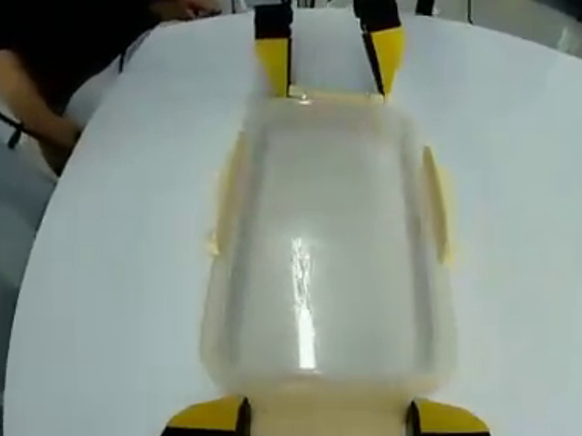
Tell me how far it is between pixel column 324, row 66 and pixel column 271, row 232. (Unit: inches) Answer: 7.6in
By what amount is pixel column 91, row 203 deeper than pixel column 271, row 232? (Unit: inches) Answer: 1.9in
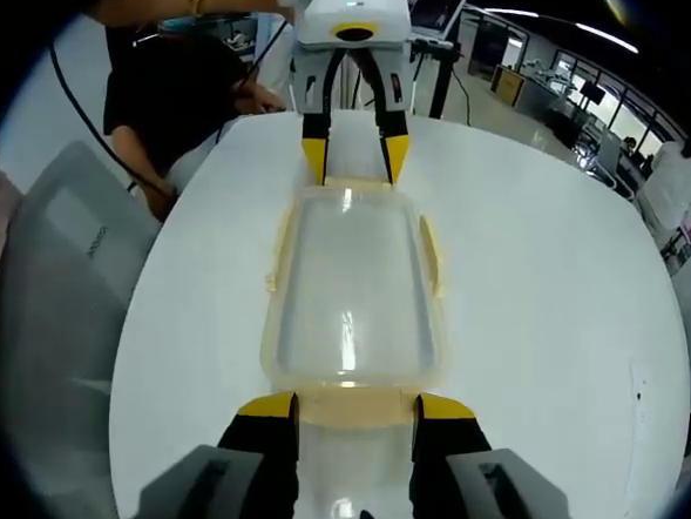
Tell me how far it is between pixel column 209, row 396 and pixel column 507, row 130. (Unit: inches) Answer: 131.1in
By what amount is pixel column 507, row 130 deeper than pixel column 209, row 411? (Unit: inches) Answer: 81.7in
